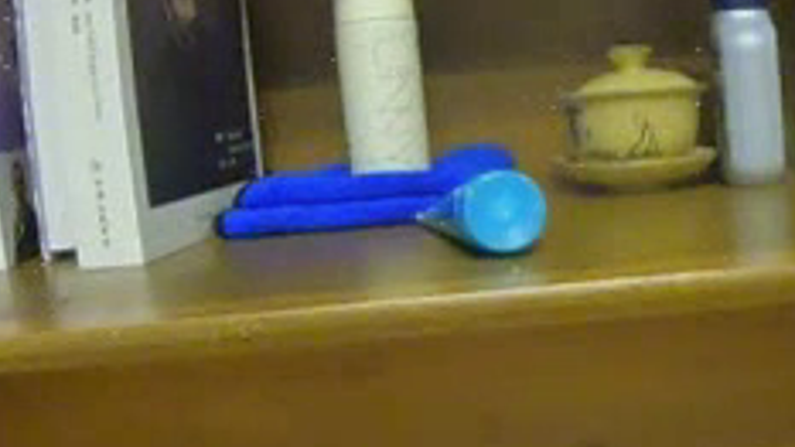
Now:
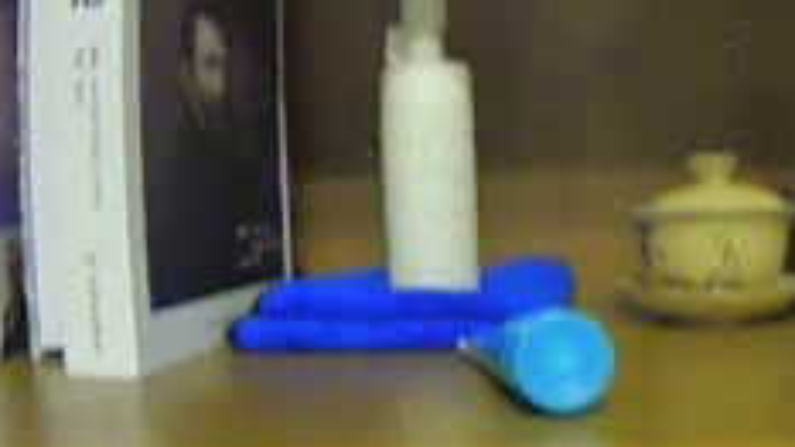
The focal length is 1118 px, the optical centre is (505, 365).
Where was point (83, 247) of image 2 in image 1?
[88, 157]
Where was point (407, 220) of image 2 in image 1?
[364, 117]
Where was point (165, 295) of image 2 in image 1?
[160, 193]
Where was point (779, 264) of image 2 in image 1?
[692, 135]
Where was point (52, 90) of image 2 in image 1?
[50, 25]
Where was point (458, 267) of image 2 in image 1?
[411, 154]
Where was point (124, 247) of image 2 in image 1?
[124, 154]
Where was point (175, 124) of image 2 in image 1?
[158, 47]
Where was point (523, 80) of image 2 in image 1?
out of view
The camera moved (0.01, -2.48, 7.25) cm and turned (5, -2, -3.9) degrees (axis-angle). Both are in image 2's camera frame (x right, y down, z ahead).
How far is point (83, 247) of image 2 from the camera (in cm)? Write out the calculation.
Same point in image 1: (88, 157)
Lens distortion: too large to triangulate
Estimated depth ~ 39.6 cm
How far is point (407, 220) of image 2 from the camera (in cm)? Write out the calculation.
Same point in image 1: (364, 117)
Lens distortion: too large to triangulate
Estimated depth ~ 49.3 cm
